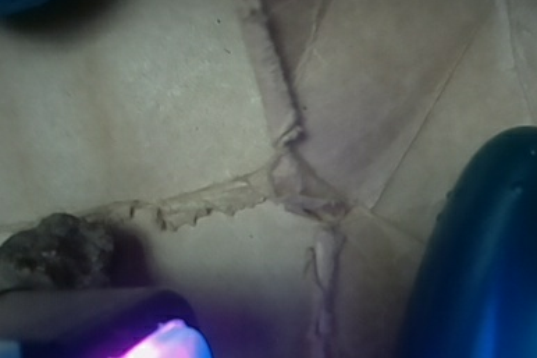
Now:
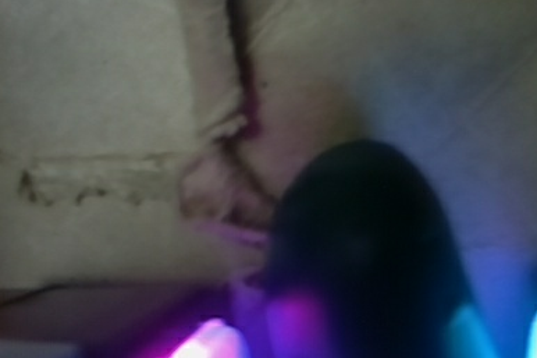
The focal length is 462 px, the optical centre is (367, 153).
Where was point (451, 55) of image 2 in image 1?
[409, 70]
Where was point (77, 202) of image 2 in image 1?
[193, 223]
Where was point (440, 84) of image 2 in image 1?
[407, 89]
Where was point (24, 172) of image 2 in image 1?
[158, 209]
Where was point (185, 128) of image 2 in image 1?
[256, 156]
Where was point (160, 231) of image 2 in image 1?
[253, 227]
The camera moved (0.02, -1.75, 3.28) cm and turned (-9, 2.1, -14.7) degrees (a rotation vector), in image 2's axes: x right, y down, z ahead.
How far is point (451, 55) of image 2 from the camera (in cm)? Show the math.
In image 1: (409, 70)
Lens distortion: small
Corrected for the turn = (409, 70) rotated by (9, -2.1, 14.7) degrees = (423, 5)
Disparity in y = 5 - 55 = -50 px
Pixels from centre = 5 - 153 = -148 px
Depth = (focal length · move down - pixels from centre · move ahead) / disparity = (462 · (-1.75) - (-148) · 3.28) / (-50) = (-808.5 - (-485.44)) / (-50) = -323.06 / (-50) = 6.5 cm
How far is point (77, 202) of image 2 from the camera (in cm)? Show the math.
In image 1: (193, 223)
Lens distortion: too large to triangulate
Depth ≈ 6.1 cm
